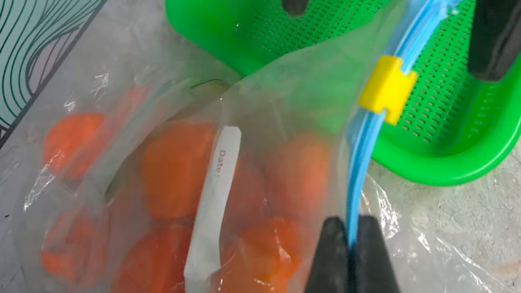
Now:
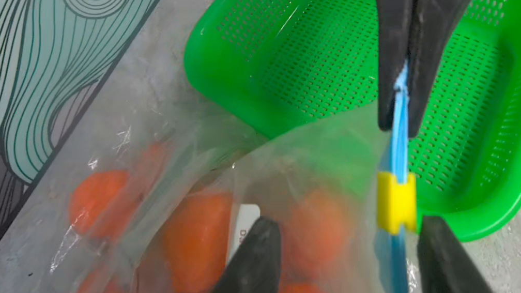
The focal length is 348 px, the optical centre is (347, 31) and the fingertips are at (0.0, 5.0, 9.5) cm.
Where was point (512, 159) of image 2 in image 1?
[502, 108]
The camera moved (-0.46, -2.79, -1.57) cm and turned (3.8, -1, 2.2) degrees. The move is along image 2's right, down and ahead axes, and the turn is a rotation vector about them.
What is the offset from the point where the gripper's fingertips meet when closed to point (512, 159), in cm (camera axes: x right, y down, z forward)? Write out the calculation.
In image 1: (502, 108)
Lens distortion: small, but non-square pixels can throw off triangulation
Depth by eye ≈ 26.6 cm
Right of the camera ≈ 12.7 cm
Down from the camera ≈ 9.2 cm
From the fingertips = (right, down, depth) − fingertips = (12.7, 9.2, 26.6) − (0.0, 5.0, 9.5) = (12.7, 4.2, 17.1) cm
Is that point where the fingertips would close? no
